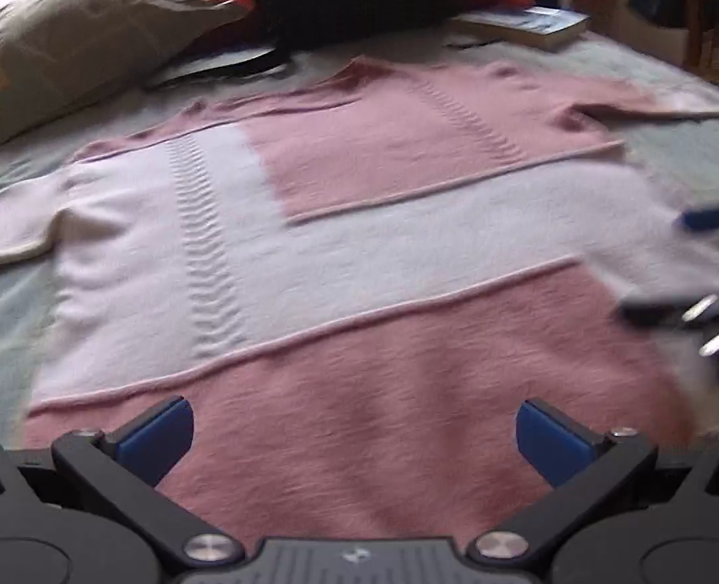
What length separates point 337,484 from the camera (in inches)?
6.78

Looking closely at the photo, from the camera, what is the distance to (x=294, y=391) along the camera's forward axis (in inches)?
7.92

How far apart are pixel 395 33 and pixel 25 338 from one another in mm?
720

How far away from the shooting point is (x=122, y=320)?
0.780 feet

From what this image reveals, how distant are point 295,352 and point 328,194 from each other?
0.139m

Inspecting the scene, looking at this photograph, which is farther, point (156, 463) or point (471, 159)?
point (471, 159)

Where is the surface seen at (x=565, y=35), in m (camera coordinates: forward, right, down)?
(0.737, 0.363, -0.450)

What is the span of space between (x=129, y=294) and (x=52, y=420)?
9.0 cm

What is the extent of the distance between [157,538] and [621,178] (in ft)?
1.213

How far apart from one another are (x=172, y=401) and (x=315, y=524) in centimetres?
7.1

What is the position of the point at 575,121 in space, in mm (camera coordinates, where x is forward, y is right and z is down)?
(393, 192, -151)

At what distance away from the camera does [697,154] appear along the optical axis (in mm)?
389

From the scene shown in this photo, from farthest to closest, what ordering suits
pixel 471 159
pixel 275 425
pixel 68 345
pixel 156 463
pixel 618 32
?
1. pixel 618 32
2. pixel 471 159
3. pixel 68 345
4. pixel 275 425
5. pixel 156 463

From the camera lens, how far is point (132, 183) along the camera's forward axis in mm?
357

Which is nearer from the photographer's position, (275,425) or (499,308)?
(275,425)

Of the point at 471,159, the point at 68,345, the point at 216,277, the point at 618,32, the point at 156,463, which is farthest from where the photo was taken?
the point at 618,32

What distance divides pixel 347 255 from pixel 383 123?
0.607ft

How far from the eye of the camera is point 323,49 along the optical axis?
0.678 metres

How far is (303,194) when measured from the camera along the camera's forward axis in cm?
32.4

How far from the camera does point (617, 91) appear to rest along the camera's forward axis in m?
0.498

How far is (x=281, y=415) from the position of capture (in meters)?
0.193

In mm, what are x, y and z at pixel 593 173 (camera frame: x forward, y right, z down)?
(333, 174, -87)

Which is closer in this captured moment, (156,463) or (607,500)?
(607,500)
